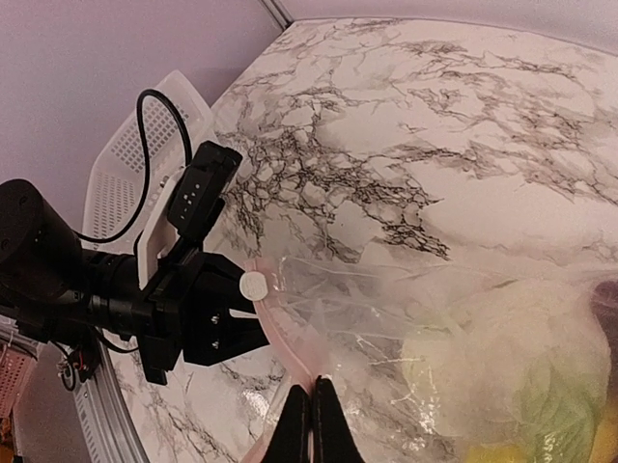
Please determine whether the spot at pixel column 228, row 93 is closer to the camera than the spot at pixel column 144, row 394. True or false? False.
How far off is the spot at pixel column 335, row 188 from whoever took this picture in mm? Approximately 350 mm.
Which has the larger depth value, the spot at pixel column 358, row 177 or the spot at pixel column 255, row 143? The spot at pixel column 255, row 143.
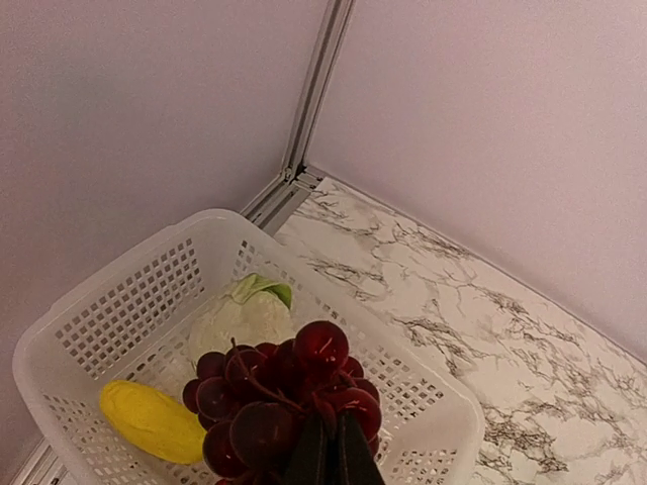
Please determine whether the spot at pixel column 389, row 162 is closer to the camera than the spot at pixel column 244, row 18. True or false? False.
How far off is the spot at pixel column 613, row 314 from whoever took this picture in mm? Approximately 539 mm.
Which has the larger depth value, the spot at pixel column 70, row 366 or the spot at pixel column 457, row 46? The spot at pixel column 457, row 46.
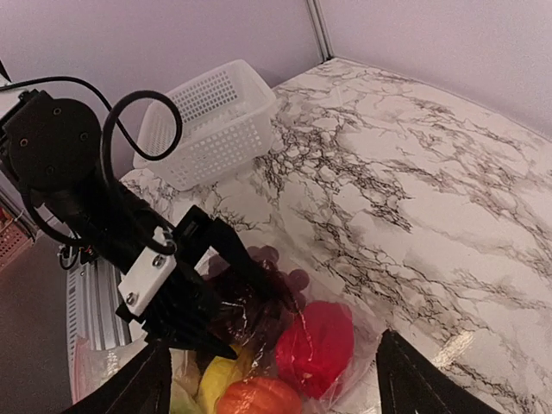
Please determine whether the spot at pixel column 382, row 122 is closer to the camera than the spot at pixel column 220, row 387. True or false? False.
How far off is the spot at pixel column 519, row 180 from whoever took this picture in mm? Approximately 315 mm.
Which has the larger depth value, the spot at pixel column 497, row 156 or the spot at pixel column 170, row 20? The spot at pixel column 170, row 20.
